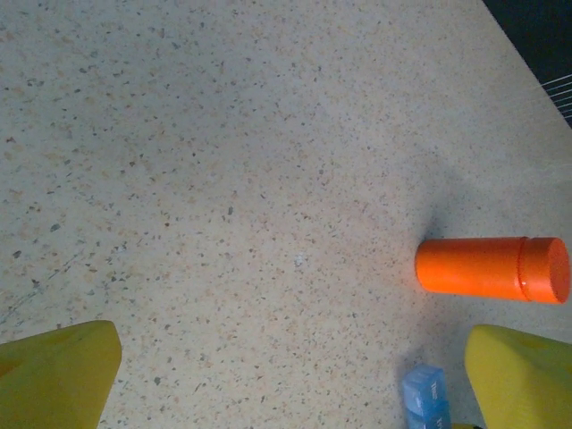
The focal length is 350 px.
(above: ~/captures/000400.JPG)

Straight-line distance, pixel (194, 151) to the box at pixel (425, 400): 27.5 centimeters.
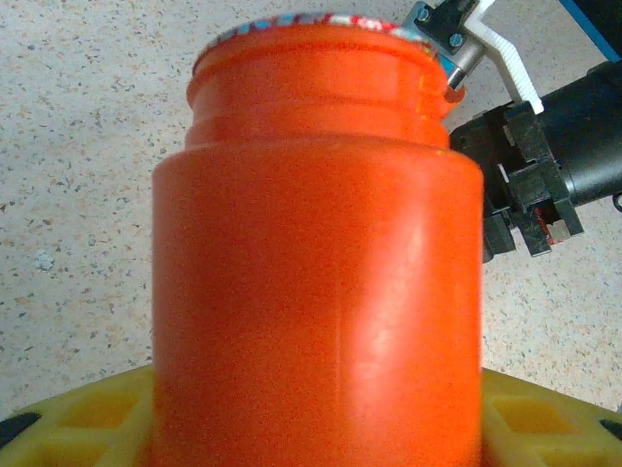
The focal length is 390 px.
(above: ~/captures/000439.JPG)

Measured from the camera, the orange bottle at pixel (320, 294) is 4.8 centimeters away.
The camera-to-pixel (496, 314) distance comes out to 26.9 centimeters.
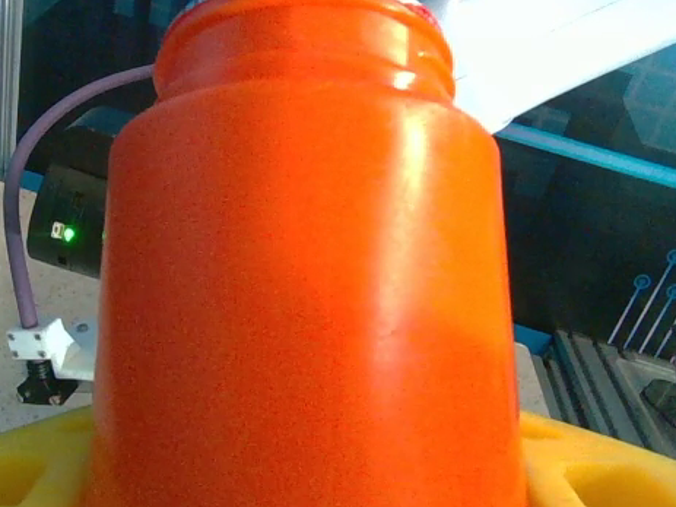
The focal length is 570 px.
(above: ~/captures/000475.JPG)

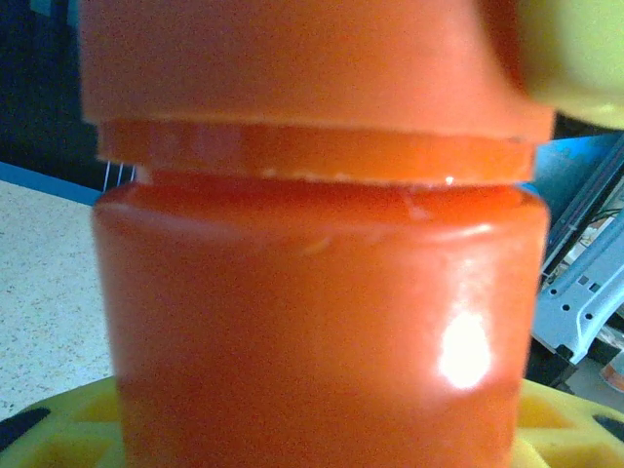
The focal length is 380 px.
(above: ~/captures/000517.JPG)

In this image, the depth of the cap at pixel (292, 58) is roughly 3.9 centimeters.
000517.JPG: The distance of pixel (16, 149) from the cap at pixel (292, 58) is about 68.5 centimeters.
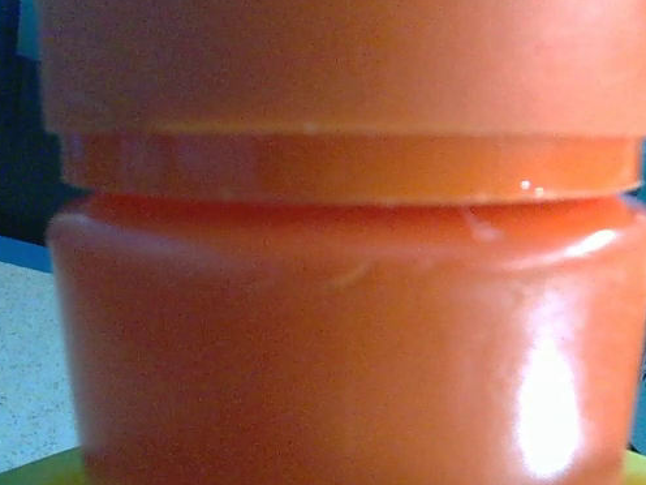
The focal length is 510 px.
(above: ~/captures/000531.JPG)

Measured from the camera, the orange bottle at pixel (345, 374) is 4.5 centimeters away.
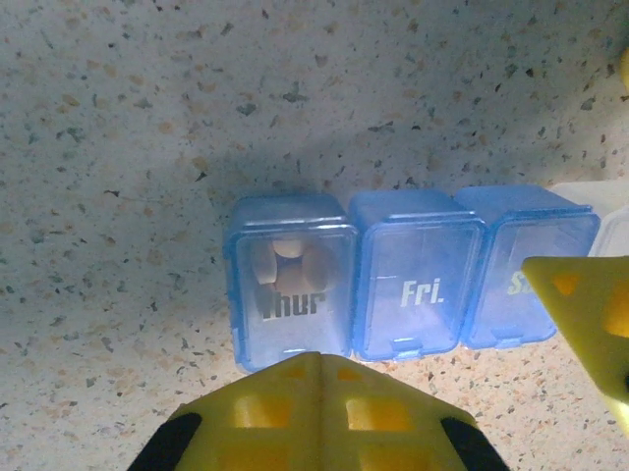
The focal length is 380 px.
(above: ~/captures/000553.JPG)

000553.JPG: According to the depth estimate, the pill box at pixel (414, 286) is 8.9 centimeters from the camera.
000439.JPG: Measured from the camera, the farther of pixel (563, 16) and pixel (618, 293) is pixel (563, 16).
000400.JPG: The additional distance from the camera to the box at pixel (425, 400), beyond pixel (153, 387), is 10.5 centimeters.
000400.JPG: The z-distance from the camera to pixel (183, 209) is 20.5 centimeters.
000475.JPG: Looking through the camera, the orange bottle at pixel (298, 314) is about 5.1 centimeters away.
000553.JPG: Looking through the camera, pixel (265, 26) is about 8.7 centimeters away.
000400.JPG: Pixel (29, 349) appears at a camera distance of 7.2 centimeters.
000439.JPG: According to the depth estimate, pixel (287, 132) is 5.0 centimeters from the camera.
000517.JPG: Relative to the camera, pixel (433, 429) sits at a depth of 4.8 centimeters.
